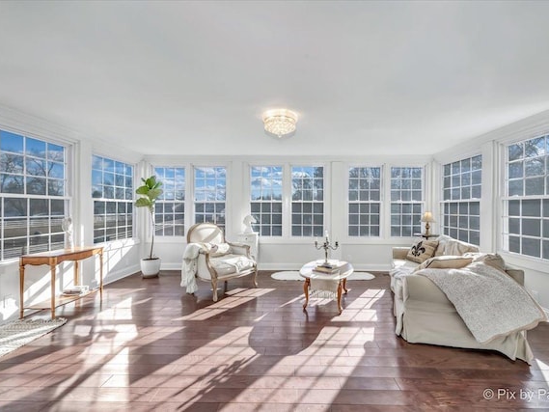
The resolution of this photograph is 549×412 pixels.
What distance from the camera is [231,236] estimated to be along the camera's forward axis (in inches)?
234

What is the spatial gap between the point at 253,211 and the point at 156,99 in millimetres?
3464

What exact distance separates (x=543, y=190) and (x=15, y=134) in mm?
6612

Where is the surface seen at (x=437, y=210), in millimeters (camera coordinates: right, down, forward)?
(3375, 100, 5474)

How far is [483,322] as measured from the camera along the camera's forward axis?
237cm

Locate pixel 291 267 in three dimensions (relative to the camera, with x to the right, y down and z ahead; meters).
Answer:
(0.39, 1.33, 5.84)

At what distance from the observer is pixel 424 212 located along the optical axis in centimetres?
562

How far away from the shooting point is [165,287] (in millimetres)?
4703

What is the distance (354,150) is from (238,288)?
10.8ft

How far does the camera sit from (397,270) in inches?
138

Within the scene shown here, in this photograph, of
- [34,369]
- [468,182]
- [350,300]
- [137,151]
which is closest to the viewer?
[34,369]

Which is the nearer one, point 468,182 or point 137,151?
point 468,182

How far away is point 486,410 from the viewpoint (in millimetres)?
1759

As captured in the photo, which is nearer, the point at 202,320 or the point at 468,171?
the point at 202,320

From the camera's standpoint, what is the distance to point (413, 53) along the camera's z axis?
196 centimetres

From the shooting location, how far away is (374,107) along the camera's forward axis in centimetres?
301

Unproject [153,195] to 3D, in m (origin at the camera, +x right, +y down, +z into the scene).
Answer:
(-2.31, -0.20, 5.37)

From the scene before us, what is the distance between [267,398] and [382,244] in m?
4.49

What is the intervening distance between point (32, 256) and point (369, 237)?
5.45 m

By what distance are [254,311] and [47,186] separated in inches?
131

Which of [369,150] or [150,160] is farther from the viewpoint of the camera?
[150,160]

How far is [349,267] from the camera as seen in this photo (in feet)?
12.6

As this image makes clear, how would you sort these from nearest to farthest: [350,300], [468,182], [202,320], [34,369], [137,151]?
[34,369] < [202,320] < [350,300] < [468,182] < [137,151]
